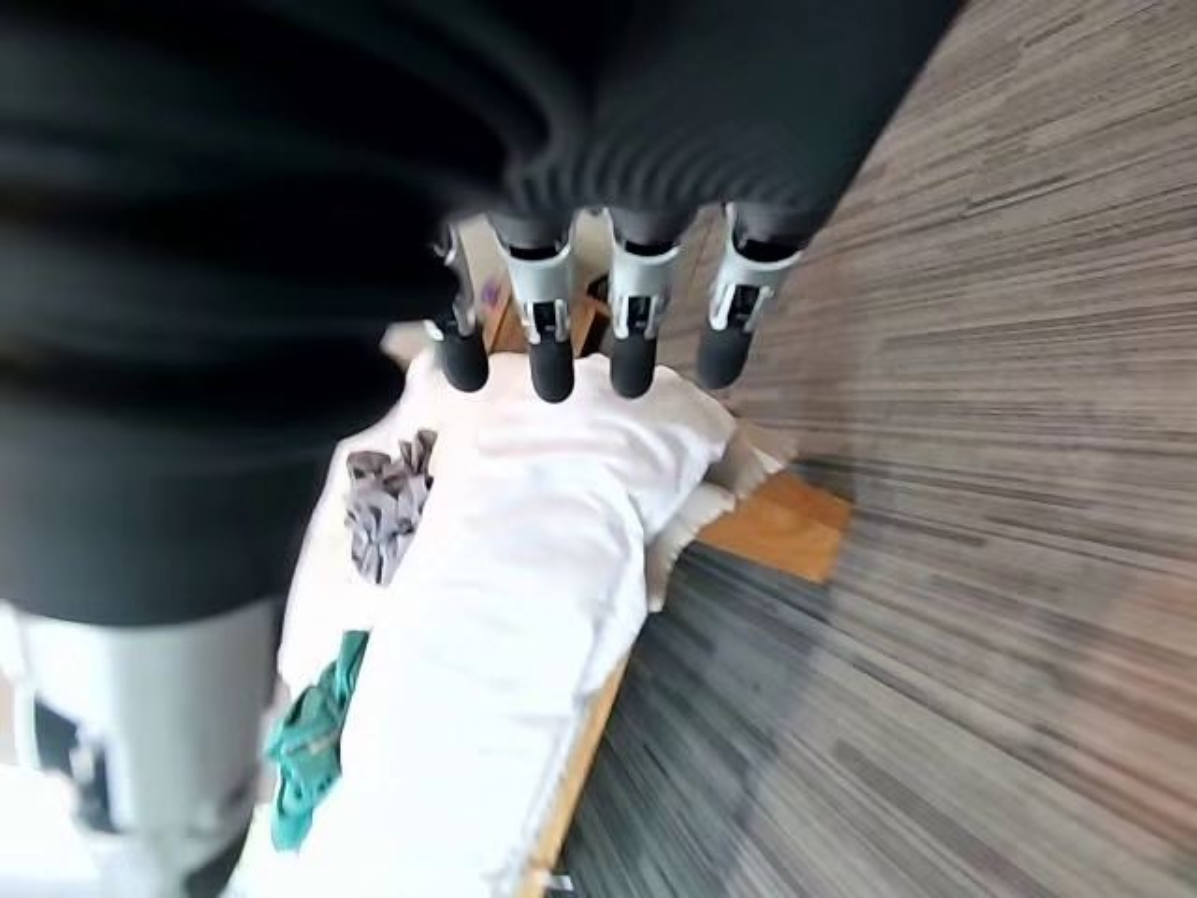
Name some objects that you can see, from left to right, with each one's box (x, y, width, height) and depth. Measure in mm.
1. teal scrunchie: [264, 630, 104, 221], 717 mm
2. white cloth: [281, 355, 454, 543], 631 mm
3. wooden bed frame: [484, 286, 367, 612], 752 mm

